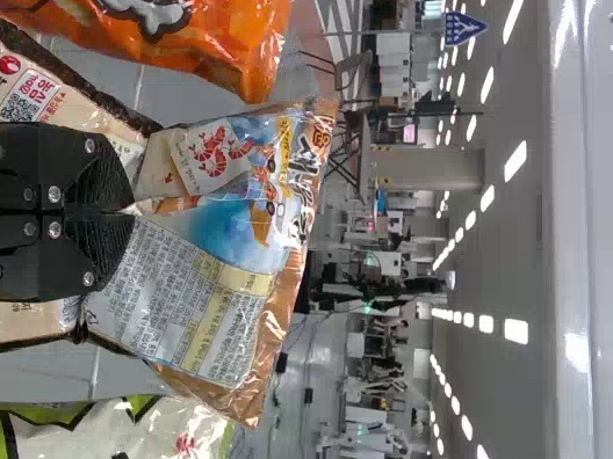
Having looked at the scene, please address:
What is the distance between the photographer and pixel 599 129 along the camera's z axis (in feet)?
0.795

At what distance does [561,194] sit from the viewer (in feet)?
0.785

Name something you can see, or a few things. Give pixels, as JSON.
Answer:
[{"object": "cracker bag", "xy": [218, 224]}]

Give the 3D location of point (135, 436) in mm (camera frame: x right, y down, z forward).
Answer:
(-92, 111, 244)

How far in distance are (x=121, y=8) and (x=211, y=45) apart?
0.051m

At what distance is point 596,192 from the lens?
9.34 inches

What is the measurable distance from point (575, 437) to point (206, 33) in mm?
272

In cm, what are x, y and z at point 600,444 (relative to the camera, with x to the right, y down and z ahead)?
(13.5, 9.9, 21.9)

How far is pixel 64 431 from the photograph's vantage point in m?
0.223

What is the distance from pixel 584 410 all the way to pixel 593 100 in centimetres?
15.8

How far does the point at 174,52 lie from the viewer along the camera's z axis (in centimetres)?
24.3

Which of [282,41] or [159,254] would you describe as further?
[282,41]

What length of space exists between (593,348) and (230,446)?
20.3 centimetres

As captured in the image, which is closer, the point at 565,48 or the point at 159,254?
the point at 159,254

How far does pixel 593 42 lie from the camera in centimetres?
25.0

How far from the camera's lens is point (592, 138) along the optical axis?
0.794 ft

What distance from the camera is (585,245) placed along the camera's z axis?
0.234m
